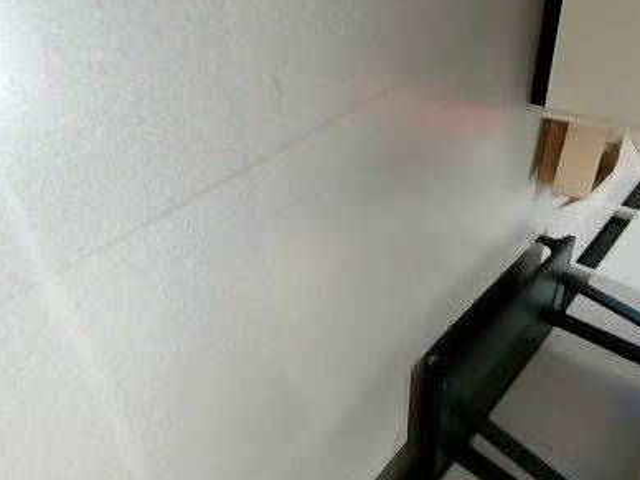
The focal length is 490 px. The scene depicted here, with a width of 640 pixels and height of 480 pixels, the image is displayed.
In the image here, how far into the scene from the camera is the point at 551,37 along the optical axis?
1.099m

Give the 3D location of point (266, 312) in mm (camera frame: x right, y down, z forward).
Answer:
(-83, 111, 744)

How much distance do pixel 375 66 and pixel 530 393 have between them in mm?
1065

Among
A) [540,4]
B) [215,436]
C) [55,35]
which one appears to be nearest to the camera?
[55,35]

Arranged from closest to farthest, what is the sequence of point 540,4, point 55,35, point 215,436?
point 55,35 → point 215,436 → point 540,4

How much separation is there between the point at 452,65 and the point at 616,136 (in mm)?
586

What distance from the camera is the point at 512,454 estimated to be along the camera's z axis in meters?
1.181

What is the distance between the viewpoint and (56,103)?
0.437 meters

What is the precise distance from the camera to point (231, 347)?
710mm

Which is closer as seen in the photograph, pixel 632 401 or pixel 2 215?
pixel 2 215

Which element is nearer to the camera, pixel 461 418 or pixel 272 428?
pixel 272 428

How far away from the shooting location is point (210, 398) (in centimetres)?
70.9

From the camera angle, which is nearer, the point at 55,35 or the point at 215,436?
the point at 55,35

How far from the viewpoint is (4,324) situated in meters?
0.459

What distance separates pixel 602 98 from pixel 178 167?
0.937 metres

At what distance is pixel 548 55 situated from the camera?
3.669 feet

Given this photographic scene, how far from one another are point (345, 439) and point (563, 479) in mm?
477

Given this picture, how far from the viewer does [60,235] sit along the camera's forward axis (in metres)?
0.475

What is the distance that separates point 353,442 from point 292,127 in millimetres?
705

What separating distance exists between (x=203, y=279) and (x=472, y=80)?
654 millimetres

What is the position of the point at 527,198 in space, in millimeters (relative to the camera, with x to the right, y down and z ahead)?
(513, -105, 1335)

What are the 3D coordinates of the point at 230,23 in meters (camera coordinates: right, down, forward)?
(-0.104, -0.249, 0.550)

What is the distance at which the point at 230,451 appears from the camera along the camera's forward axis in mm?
773
